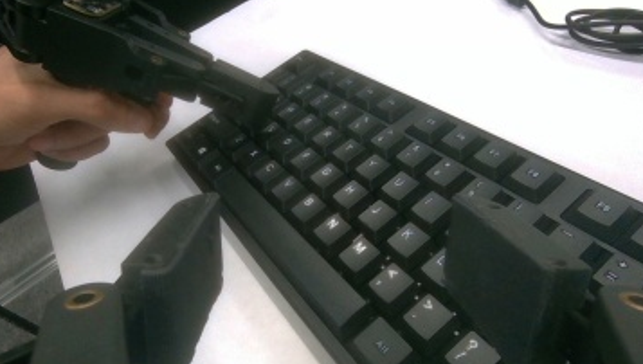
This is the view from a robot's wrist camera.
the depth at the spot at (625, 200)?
155 mm
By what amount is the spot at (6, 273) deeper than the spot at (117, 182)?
855 mm
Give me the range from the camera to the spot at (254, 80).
227 mm
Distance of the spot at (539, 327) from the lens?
70 mm
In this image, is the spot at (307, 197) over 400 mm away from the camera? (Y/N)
N
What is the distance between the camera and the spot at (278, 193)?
204 mm
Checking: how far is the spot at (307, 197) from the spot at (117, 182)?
161 mm
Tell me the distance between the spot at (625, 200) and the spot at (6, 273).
1482 mm
